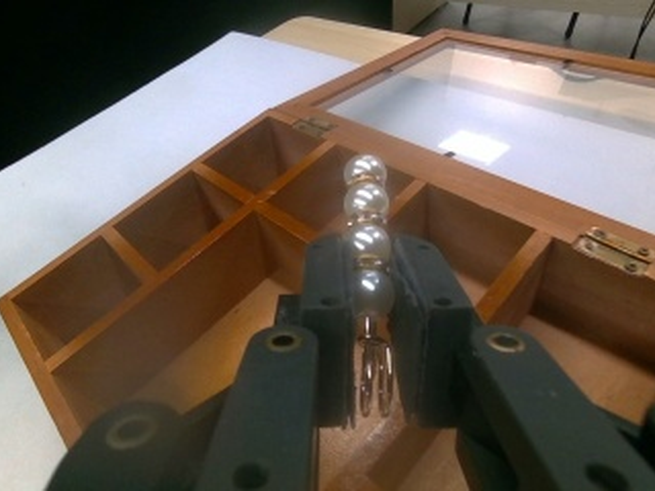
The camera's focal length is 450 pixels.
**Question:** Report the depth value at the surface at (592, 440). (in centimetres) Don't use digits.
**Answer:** Five centimetres

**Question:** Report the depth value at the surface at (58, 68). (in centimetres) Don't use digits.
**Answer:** Seventy-one centimetres

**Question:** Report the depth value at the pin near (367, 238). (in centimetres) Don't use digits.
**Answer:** Nine centimetres

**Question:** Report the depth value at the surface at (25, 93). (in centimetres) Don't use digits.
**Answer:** Seventy centimetres

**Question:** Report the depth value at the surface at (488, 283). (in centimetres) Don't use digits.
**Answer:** Twenty-two centimetres

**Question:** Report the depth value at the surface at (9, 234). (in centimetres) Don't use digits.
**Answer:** Thirty-five centimetres

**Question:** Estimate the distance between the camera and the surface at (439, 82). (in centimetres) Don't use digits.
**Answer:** Thirty-five centimetres

